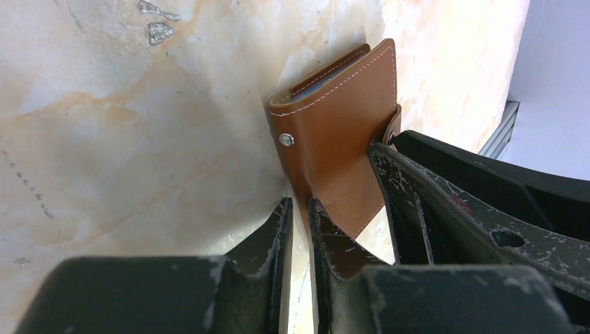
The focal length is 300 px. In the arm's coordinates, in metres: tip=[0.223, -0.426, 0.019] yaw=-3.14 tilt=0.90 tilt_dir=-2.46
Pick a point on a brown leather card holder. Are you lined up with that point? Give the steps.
Brown leather card holder: pixel (335, 111)
Going straight down, the gripper lands at: (299, 205)
Offset right in the picture ~ 0.012 m
Offset up in the picture ~ 0.046 m
Picture right, in the arm's axes = (cos(yaw), sin(yaw)) = (cos(-3.14), sin(-3.14)) = (-1.000, -0.002)
Picture up, in the arm's axes = (-sin(yaw), cos(yaw)) = (0.002, -1.000)
Move = offset right * picture right + offset up * picture up = 0.012 * (-1.000, -0.002) + 0.046 * (0.002, -1.000) = (-0.012, -0.046) m
New position = tip + move = (0.223, -0.426) + (-0.012, -0.046) = (0.211, -0.472) m
Distance to move = sqrt((-0.012)**2 + (-0.046)**2) = 0.048 m
Lined up (within 0.02 m)? 0.048 >= 0.02, so no
